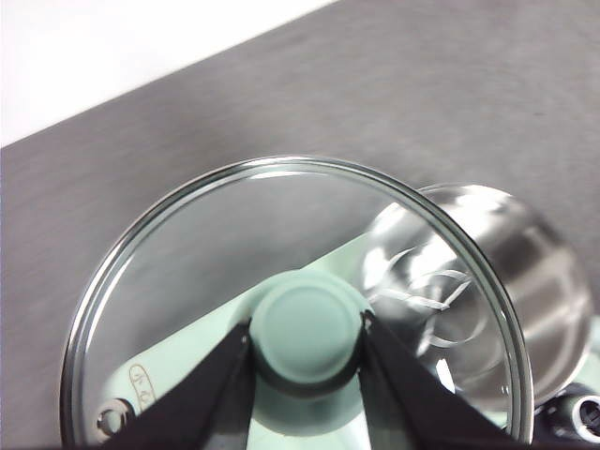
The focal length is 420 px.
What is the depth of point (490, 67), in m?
0.545
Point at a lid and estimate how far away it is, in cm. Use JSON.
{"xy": [267, 238], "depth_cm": 39.7}
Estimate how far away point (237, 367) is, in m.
0.094
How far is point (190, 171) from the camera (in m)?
0.477
